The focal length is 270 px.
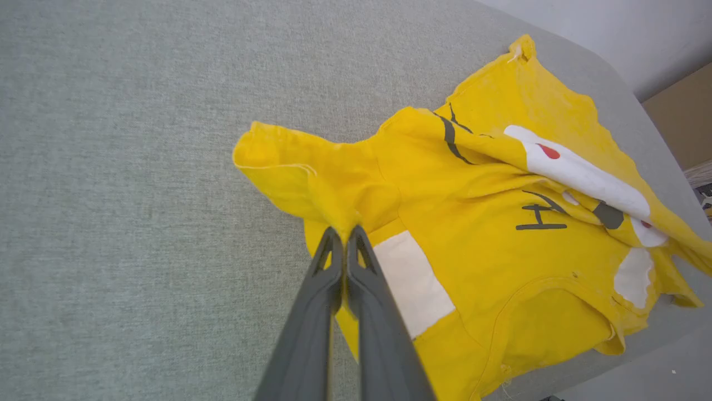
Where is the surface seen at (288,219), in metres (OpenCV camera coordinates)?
(-0.038, 0.016, 0.162)

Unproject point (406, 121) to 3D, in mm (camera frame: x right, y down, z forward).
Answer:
(36, -48, 187)

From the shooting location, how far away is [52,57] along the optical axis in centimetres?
14.9

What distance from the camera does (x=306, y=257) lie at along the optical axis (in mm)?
161

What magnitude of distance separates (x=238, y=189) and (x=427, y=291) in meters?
0.129

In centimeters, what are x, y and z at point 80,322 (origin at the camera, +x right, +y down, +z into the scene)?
(-12.5, 5.9, 11.9)

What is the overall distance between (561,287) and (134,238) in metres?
0.289

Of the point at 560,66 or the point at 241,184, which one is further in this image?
the point at 560,66

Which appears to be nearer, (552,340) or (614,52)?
(552,340)

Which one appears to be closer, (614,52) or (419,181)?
(419,181)

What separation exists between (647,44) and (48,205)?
1.172m

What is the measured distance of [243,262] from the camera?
148mm

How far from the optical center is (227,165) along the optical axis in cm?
15.9

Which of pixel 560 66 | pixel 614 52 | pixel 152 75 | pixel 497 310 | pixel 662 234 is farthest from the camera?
pixel 614 52

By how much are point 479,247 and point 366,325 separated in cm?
15.6

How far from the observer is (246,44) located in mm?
195

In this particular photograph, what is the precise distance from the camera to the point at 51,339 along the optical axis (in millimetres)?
113

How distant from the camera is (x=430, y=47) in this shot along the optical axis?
0.891 feet

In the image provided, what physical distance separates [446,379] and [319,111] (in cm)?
18.9

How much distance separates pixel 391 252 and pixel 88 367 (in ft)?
0.513

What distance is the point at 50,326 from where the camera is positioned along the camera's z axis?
0.376 feet

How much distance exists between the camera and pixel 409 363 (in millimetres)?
56

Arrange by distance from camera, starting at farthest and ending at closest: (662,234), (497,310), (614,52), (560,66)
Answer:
(614,52)
(560,66)
(662,234)
(497,310)
